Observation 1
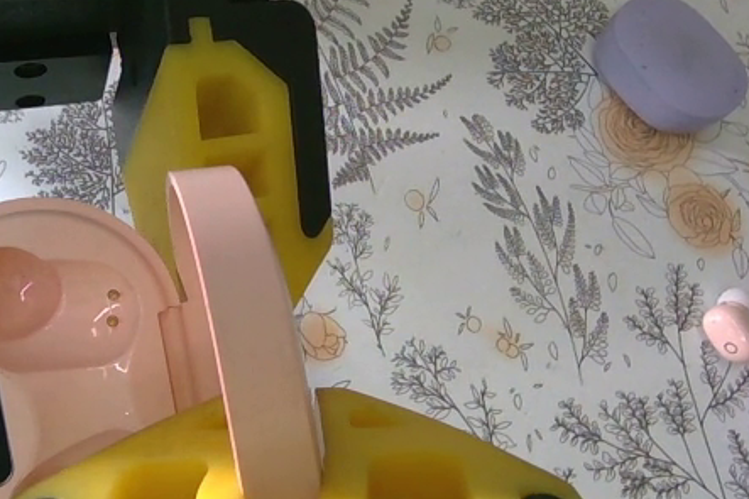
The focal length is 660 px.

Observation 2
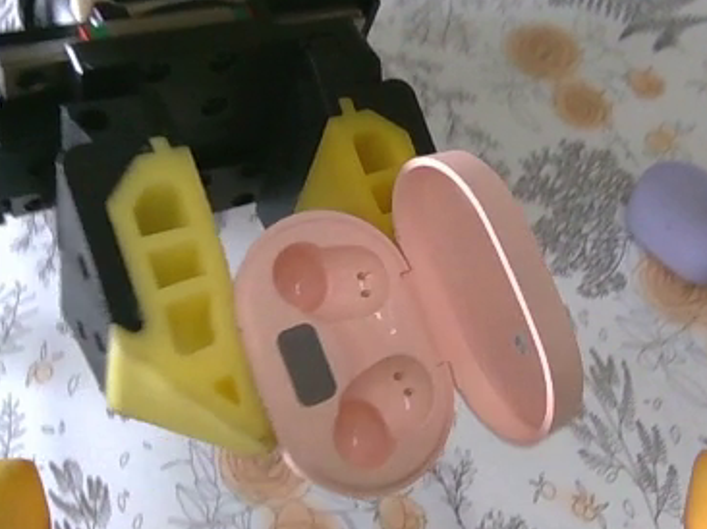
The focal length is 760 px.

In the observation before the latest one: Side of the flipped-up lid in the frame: left.
